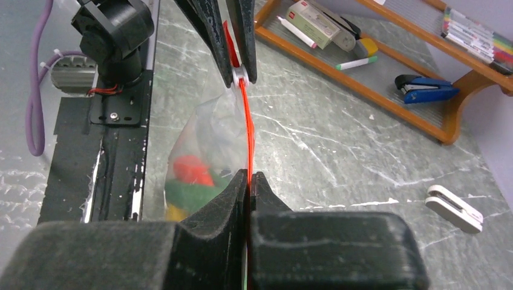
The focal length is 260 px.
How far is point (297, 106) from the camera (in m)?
0.513
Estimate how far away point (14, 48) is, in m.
0.413
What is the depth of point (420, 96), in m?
0.563
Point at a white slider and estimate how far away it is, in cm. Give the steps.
Position in the image: (442, 202)
Edges: (447, 220), (461, 199)
Span in the image = √((461 - 447)² + (220 - 199)²) = 25 px
True span ≈ 4.6 cm
Depth = focal length × true span / span in the image = 260 × 4.6 / 25 = 47.8 cm
